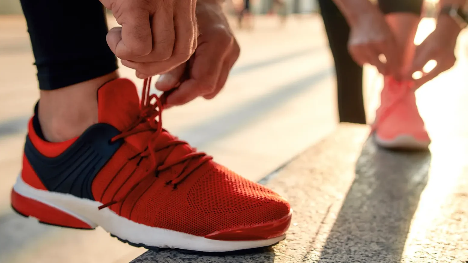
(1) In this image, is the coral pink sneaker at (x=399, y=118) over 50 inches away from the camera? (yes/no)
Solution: No
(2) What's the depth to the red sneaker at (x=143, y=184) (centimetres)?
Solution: Roughly 66.5 centimetres
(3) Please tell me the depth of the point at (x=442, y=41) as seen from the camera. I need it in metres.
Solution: Roughly 0.931 metres
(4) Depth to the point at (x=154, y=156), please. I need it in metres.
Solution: Roughly 0.667 metres
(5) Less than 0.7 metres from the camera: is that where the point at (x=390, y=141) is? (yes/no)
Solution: No
